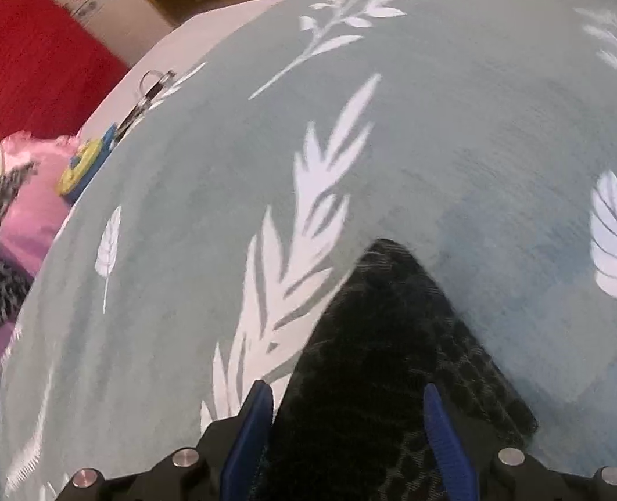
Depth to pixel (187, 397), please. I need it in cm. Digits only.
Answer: 20.5
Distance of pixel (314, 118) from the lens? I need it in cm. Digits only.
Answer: 25.6
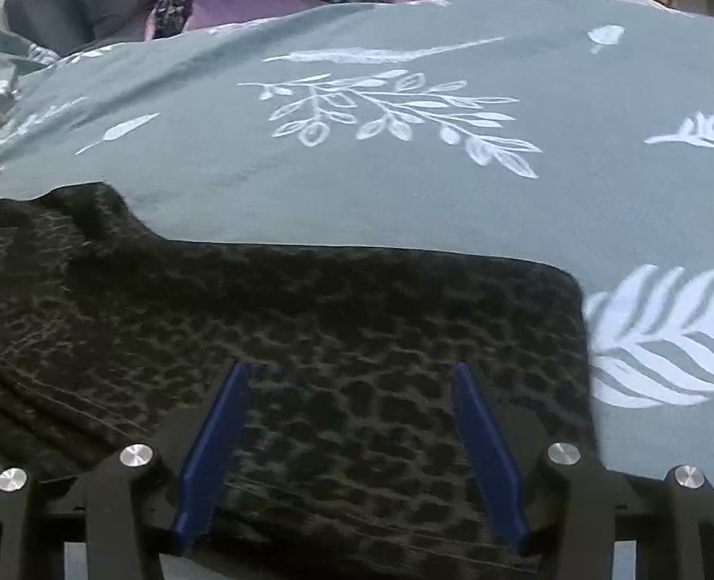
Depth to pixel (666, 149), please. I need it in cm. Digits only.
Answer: 29.2
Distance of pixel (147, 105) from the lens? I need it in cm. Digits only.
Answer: 49.9
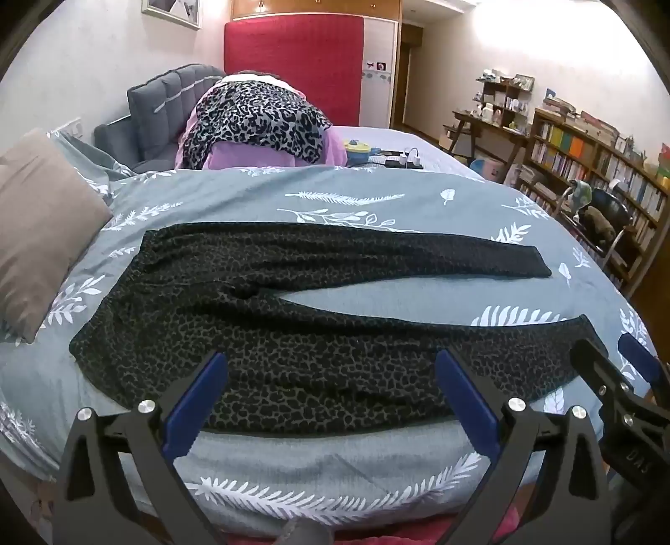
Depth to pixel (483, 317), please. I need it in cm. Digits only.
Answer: 36.4
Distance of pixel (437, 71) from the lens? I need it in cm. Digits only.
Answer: 325.6
